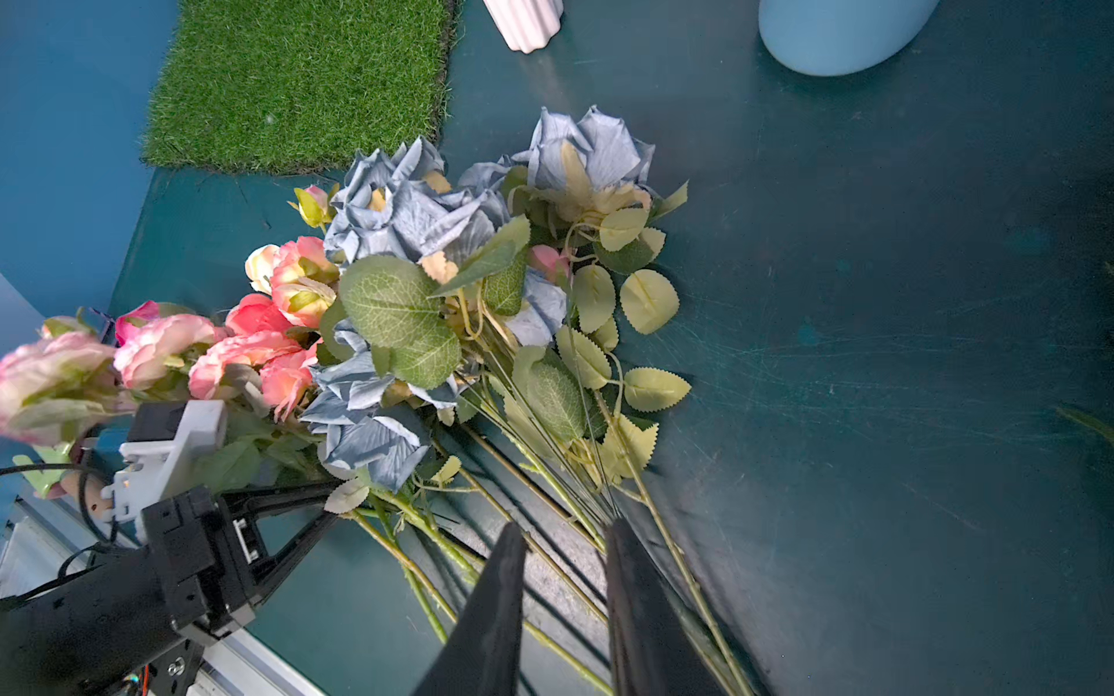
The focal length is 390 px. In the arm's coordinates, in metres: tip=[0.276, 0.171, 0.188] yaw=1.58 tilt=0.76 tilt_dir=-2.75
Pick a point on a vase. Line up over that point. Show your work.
Vase: at (825, 37)
Spot straight below the gripper: (647, 474)
Error right in the image ≈ 0.120 m
Error up in the image ≈ 0.240 m
Image right, in the arm's axes = (cos(yaw), sin(yaw)) = (cos(1.58), sin(1.58)) = (-0.009, 1.000)
Image up, in the arm's axes = (-sin(yaw), cos(yaw)) = (-1.000, -0.009)
Move = error right · image right + error up · image up = 0.120 · (-0.009, 1.000) + 0.240 · (-1.000, -0.009) = (-0.241, 0.118) m
Target = tip + move = (0.276, 0.171) + (-0.241, 0.118) = (0.035, 0.289) m
Distance to move = √((-0.241)² + 0.118²) = 0.268 m
Lined up to begin with (within 0.02 m)? 0.268 ≥ 0.02, so no
